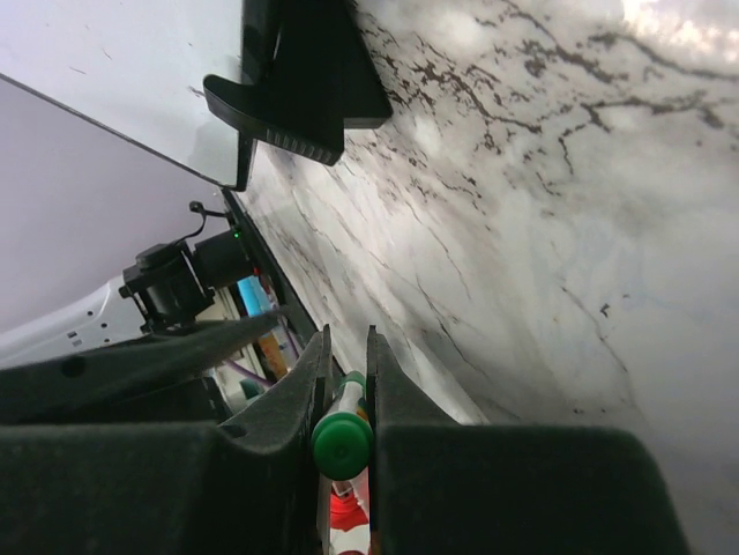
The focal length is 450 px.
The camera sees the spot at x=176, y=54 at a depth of 0.102 metres.
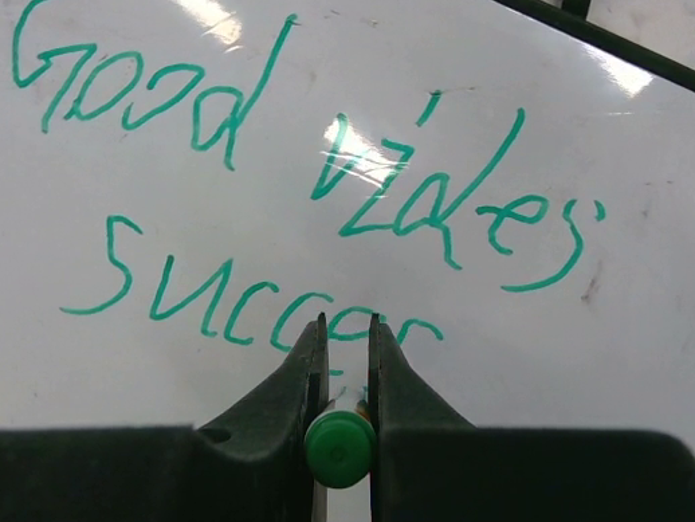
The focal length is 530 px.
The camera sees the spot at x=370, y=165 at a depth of 0.188 metres.
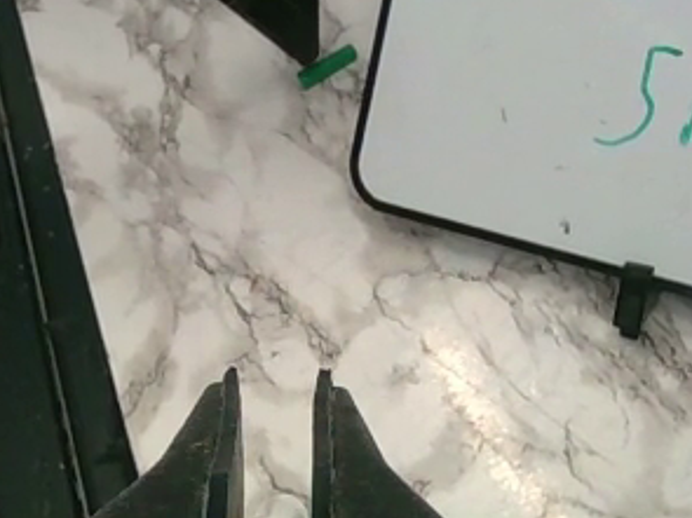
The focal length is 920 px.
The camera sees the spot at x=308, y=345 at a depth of 0.479 metres.
